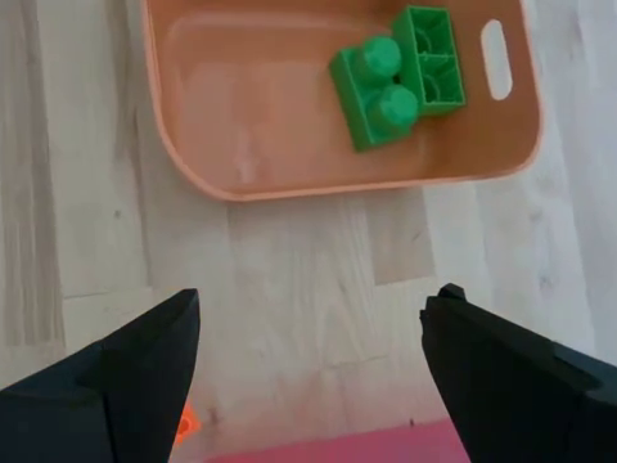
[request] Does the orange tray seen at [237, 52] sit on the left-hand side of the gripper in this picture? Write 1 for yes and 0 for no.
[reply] 1
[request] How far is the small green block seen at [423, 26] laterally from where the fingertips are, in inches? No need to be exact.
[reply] right by 3 in
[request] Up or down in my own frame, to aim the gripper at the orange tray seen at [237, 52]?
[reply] up
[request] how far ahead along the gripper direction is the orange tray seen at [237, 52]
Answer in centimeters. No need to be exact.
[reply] 18 cm
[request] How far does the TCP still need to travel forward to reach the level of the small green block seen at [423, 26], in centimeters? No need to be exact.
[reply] 19 cm
